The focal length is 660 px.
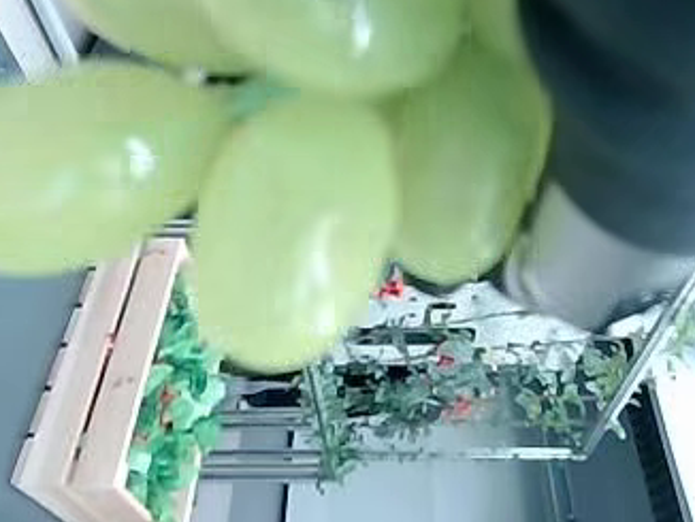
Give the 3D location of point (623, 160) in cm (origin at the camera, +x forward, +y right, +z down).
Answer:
(7.4, 3.2, -1.2)

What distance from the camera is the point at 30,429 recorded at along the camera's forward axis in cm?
110.4

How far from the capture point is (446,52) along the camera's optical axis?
0.289ft

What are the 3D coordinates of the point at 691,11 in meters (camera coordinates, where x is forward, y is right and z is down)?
(0.057, 0.031, -0.022)

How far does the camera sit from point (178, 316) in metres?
1.327

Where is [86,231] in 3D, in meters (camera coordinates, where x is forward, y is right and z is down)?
(0.092, -0.034, -0.004)

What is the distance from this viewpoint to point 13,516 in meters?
1.034

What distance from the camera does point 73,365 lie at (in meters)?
1.178

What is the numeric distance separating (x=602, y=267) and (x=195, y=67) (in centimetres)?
6.4

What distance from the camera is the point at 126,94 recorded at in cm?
9.2

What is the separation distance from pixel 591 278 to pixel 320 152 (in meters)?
0.044

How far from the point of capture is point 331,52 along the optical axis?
0.079 metres

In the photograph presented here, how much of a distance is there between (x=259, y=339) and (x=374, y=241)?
0.022 metres

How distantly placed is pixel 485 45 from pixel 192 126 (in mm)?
41

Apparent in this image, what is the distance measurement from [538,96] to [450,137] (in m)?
0.013

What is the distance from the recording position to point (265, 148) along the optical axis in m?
0.088

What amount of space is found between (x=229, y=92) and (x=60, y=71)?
0.074 feet

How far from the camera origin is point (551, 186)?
9.0 centimetres
